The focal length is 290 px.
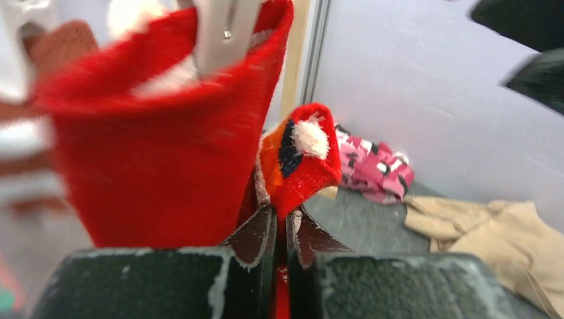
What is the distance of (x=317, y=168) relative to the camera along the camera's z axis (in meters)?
0.107

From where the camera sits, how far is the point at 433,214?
56.0 centimetres

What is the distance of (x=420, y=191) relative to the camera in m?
0.672

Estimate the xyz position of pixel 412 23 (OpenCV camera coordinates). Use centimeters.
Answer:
(27.4, -29.8, 62.0)

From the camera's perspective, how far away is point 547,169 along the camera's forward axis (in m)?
0.553

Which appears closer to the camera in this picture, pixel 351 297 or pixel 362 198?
pixel 351 297

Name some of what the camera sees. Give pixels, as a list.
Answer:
- plain red sock (159, 153)

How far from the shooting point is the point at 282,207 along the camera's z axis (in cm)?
11.4

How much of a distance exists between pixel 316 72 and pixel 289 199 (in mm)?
767

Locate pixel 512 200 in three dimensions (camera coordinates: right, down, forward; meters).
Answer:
(0.486, 0.086, 0.612)

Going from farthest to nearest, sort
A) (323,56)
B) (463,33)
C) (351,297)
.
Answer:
(323,56), (463,33), (351,297)

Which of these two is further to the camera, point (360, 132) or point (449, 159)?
point (360, 132)

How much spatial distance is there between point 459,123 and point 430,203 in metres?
0.195

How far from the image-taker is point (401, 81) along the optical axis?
0.680 metres

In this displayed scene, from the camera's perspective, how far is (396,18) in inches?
25.12

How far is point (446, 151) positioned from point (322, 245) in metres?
0.692

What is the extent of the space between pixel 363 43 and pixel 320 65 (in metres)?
0.141

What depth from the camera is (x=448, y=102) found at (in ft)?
2.059
